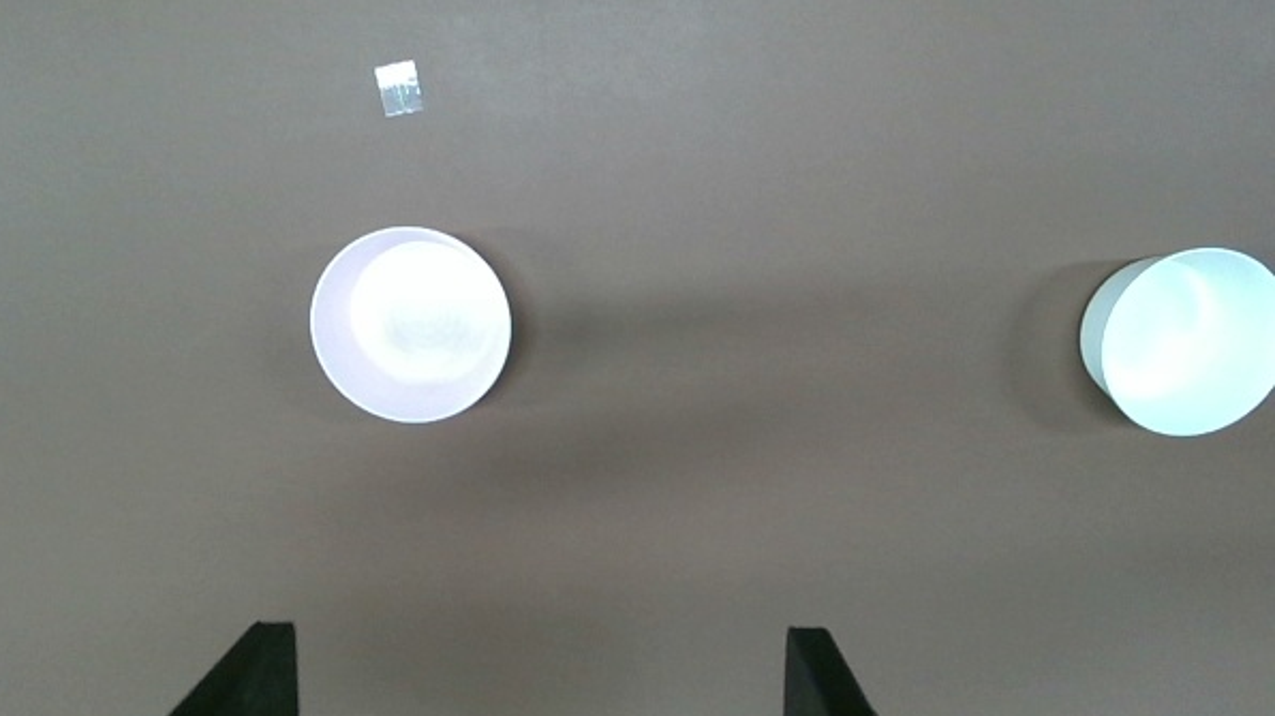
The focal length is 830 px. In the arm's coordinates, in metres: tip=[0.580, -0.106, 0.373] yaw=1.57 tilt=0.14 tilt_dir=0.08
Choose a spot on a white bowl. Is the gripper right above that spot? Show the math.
White bowl: pixel (411, 308)
Going straight down, the gripper lands at: (573, 292)
Gap right in the picture ≈ -0.103 m
Gap up in the picture ≈ -0.008 m
Picture right, in the arm's axes = (cos(yaw), sin(yaw)) = (cos(1.57), sin(1.57)) = (0.001, 1.000)
Picture up, in the arm's axes = (-sin(yaw), cos(yaw)) = (-1.000, 0.001)
Move = gap right × picture right + gap up × picture up = -0.103 × (0.001, 1.000) + (-0.008) × (-1.000, 0.001) = (0.008, -0.103) m
Goal = tip + move = (0.580, -0.106) + (0.008, -0.103) = (0.588, -0.209) m
Length of the move = √(0.008² + (-0.103)²) = 0.103 m
Lined up (within 0.02 m)? 0.103 ≥ 0.02, so no
